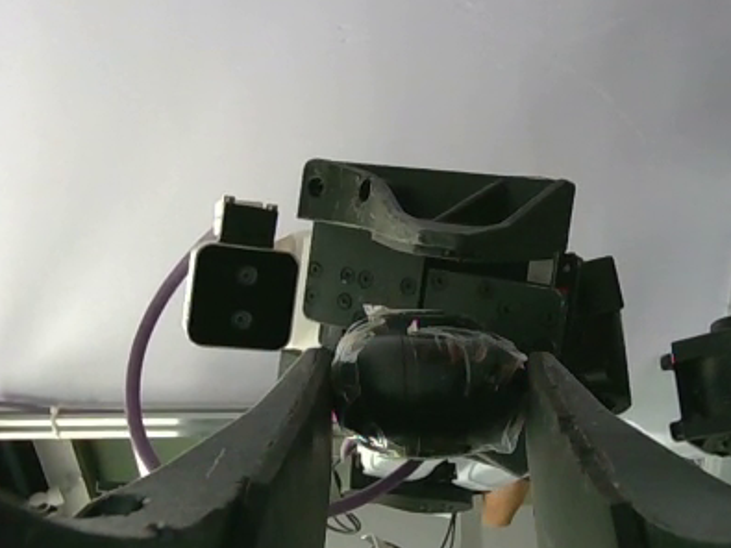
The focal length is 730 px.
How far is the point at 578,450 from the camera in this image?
0.289 feet

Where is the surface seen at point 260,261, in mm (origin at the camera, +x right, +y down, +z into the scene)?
(-42, -5, 302)

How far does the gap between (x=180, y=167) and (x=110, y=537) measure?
75.0 cm

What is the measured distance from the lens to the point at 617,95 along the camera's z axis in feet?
2.216

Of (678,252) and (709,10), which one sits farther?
(678,252)

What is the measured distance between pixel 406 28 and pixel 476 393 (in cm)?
59.1

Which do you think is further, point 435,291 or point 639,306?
point 639,306

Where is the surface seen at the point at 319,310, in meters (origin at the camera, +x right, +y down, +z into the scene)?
(-0.017, 0.014, 0.278)

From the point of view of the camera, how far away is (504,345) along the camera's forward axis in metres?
0.143

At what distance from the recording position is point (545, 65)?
0.671m

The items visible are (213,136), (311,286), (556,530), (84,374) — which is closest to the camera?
(556,530)

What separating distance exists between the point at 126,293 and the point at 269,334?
23.27 inches

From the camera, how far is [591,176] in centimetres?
71.9

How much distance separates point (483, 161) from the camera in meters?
0.725

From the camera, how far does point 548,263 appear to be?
0.772ft

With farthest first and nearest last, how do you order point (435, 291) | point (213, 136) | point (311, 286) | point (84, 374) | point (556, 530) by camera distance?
point (84, 374), point (213, 136), point (311, 286), point (435, 291), point (556, 530)

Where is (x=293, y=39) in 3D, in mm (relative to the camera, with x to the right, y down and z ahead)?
(-67, -220, 688)

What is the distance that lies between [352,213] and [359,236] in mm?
19

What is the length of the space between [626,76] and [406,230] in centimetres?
55.6

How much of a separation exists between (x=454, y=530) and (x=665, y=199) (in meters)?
0.473

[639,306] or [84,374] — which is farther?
[84,374]

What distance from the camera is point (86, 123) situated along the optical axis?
751 mm

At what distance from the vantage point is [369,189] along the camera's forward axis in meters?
0.243
